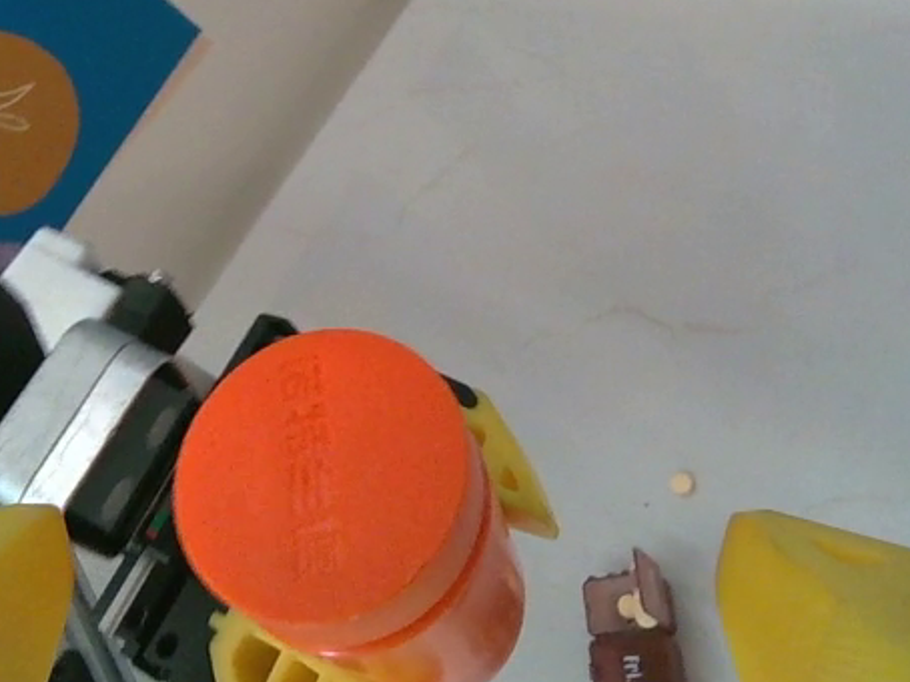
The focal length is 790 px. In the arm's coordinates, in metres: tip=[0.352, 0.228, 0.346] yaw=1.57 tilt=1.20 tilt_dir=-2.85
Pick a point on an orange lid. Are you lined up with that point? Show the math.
Orange lid: at (331, 484)
Spot straight below the gripper: (435, 562)
Error right in the picture ≈ -0.013 m
Error up in the picture ≈ 0.012 m
Picture right, in the arm's axes = (cos(yaw), sin(yaw)) = (cos(1.57), sin(1.57)) = (0.001, 1.000)
Picture up, in the arm's axes = (-sin(yaw), cos(yaw)) = (-1.000, 0.001)
Move = error right × picture right + error up × picture up = -0.013 × (0.001, 1.000) + 0.012 × (-1.000, 0.001) = (-0.012, -0.013) m
Target = tip + move = (0.352, 0.228) + (-0.012, -0.013) = (0.340, 0.215) m
Distance to move = √((-0.012)² + (-0.013)²) = 0.018 m
Lined up (within 0.02 m)? 0.018 < 0.02, so yes
